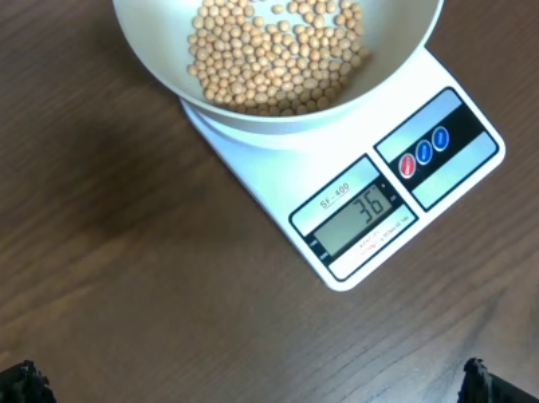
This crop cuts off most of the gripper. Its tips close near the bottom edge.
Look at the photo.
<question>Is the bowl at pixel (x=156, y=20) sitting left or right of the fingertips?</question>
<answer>left</answer>
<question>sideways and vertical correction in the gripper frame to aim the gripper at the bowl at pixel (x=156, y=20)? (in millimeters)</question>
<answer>left 60, up 76</answer>
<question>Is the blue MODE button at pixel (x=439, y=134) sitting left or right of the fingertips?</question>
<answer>right</answer>
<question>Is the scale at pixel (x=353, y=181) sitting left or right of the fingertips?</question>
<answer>right</answer>
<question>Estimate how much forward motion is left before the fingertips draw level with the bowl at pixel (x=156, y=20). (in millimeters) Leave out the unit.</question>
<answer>215</answer>
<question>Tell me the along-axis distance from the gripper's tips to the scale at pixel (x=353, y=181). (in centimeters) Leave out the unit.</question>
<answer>20.4</answer>
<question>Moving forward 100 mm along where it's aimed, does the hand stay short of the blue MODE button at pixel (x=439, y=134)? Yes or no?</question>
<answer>yes</answer>
